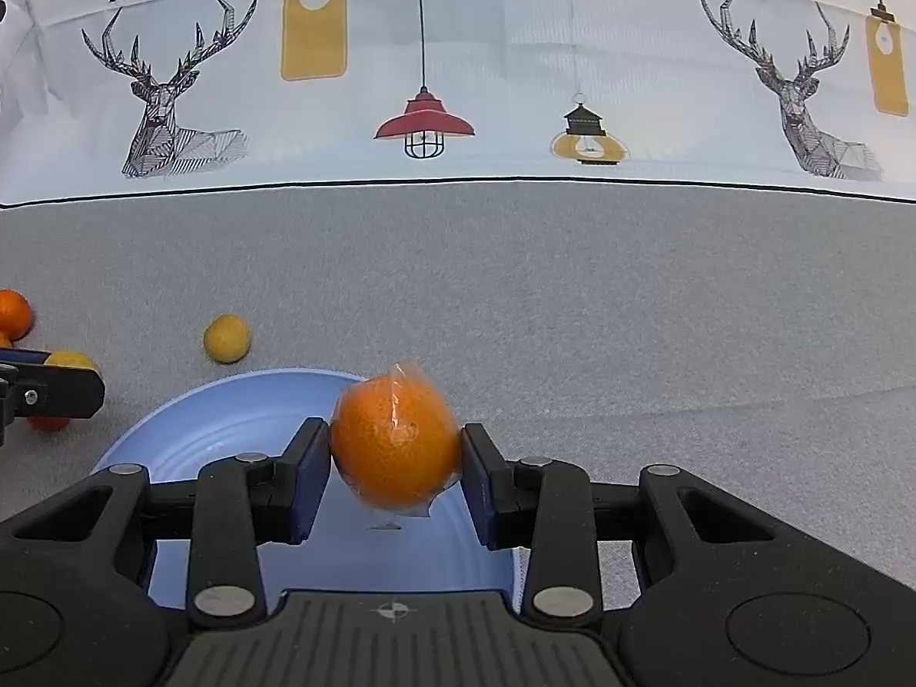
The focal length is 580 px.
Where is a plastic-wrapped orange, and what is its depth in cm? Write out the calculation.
Location: (393, 431)
Opposite edges: (369, 379), (421, 504)
Span in pixels = sqrt((421 - 369)^2 + (504 - 379)^2) = 135 px
Actual span ≈ 3.4 cm
Distance = focal length * actual span / span in pixels = 580 * 3.4 / 135 = 14.6 cm
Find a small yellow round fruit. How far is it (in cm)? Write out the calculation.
Location: (227, 337)
Opposite edges: (227, 314), (227, 363)
Span in pixels = 363 - 314 = 49 px
Actual span ≈ 2.8 cm
Distance = focal length * actual span / span in pixels = 580 * 2.8 / 49 = 33.1 cm
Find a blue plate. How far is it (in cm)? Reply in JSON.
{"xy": [436, 552], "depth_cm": 23.1}
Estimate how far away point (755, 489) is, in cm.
23.5
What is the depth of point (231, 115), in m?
0.497
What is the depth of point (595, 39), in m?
0.460
